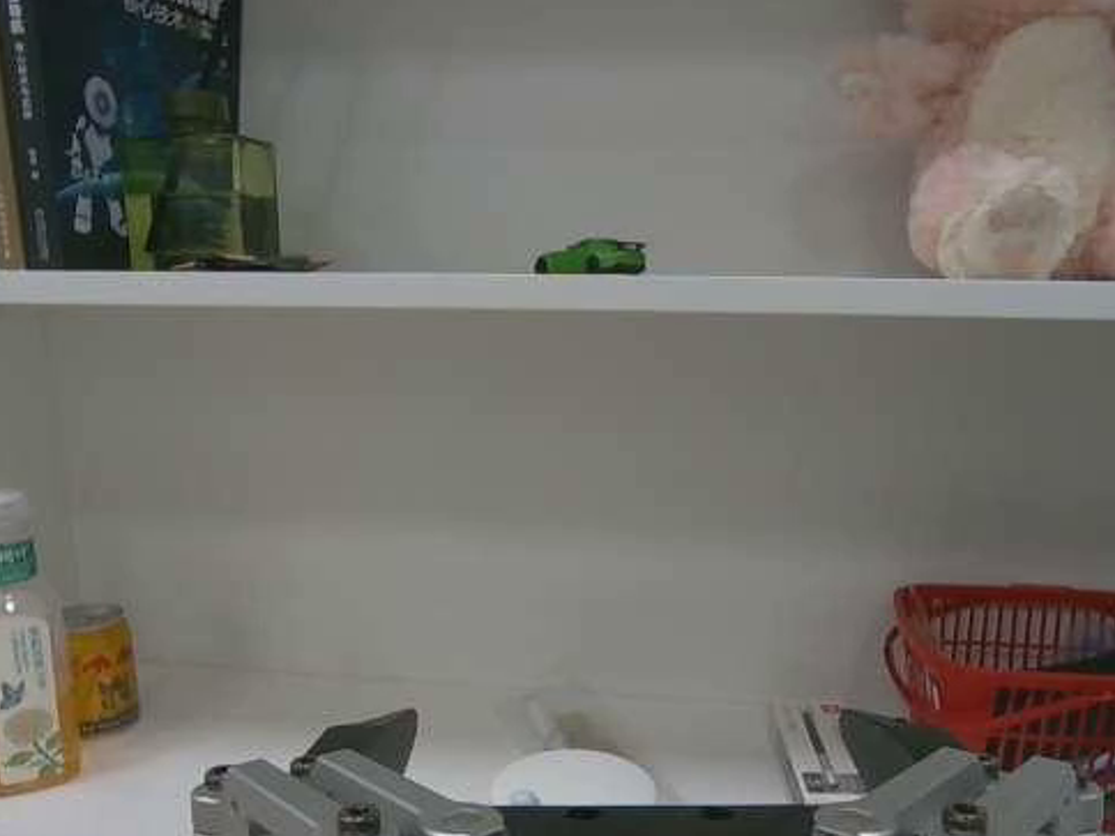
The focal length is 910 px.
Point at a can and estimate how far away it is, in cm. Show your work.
Location: (102, 650)
Edge pixels: (95, 605), (111, 728)
Apparent size = sqrt((111 - 95)^2 + (728 - 605)^2) = 124 px
True size ≈ 9.6 cm
Depth = focal length * true size / apparent size = 910 * 9.6 / 124 = 70.5 cm
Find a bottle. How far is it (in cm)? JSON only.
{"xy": [10, 616], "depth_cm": 58.7}
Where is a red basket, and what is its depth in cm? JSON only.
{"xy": [1044, 632], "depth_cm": 71.0}
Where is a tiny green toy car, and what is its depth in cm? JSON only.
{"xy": [593, 254], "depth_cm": 56.1}
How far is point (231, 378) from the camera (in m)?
0.757
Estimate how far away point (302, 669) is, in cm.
81.3
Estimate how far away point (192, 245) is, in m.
0.605
